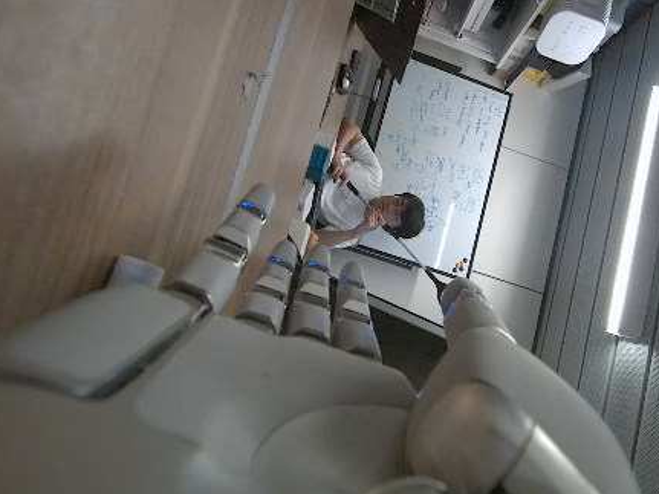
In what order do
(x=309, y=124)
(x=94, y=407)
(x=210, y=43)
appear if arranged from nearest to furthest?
(x=94, y=407) < (x=210, y=43) < (x=309, y=124)

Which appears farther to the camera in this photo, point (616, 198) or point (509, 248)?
point (509, 248)

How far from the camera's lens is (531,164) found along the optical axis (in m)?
2.243

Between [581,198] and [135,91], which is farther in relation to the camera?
[581,198]

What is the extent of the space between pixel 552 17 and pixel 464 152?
0.737 meters

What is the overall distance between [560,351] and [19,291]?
2.358 metres

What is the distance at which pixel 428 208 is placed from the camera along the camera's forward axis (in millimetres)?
2016

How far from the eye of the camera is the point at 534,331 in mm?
2148

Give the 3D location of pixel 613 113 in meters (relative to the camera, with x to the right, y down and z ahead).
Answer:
(1.790, -0.775, 1.922)

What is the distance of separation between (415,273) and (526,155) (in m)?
1.170

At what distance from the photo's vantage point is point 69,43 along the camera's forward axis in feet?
0.377

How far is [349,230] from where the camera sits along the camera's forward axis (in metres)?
1.613

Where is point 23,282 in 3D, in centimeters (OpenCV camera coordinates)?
(-9.5, 1.1, 12.1)

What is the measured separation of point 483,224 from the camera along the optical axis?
221.6 cm

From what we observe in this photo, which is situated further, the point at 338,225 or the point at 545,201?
the point at 545,201

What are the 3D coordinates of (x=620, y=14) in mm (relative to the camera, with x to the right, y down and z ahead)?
(1663, -1232, 1757)

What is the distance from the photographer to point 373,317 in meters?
0.781

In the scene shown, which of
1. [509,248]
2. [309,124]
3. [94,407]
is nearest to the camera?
[94,407]

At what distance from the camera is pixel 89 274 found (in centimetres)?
14.8

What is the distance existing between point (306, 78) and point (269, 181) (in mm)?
126

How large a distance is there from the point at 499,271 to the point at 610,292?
2.215ft

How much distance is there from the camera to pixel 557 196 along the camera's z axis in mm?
2219
